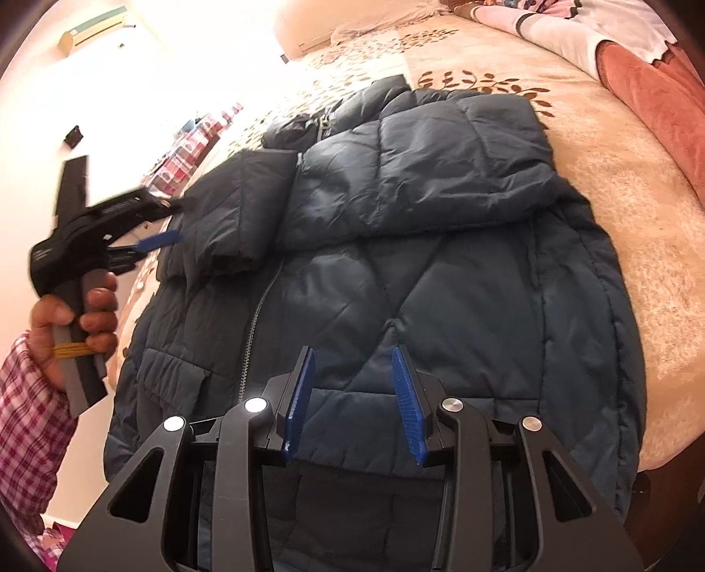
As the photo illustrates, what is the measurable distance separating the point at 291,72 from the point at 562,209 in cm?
138.4

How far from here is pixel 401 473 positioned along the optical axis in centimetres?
11.6

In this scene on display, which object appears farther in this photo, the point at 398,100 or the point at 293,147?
the point at 293,147

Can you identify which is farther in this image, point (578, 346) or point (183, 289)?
point (183, 289)

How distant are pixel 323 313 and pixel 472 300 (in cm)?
9.7

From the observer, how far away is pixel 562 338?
0.116m

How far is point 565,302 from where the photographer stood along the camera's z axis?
123 millimetres

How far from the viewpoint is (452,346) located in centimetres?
14.3

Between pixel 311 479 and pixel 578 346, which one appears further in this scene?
pixel 311 479

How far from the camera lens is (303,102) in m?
0.554

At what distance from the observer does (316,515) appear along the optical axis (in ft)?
0.444

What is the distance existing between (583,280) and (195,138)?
195.3 centimetres

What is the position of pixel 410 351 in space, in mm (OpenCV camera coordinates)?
(35, 36, 153)

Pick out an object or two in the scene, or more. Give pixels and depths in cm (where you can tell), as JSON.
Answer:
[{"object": "bed", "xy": [617, 198]}, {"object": "folded blanket", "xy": [652, 88]}, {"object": "jacket", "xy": [397, 273], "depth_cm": 18.4}]

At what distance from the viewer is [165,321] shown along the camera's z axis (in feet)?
0.919

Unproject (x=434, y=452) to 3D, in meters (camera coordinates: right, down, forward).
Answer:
(0.023, 0.044, 0.062)

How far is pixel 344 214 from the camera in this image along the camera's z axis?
215 millimetres

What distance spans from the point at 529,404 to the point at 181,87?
290.4cm
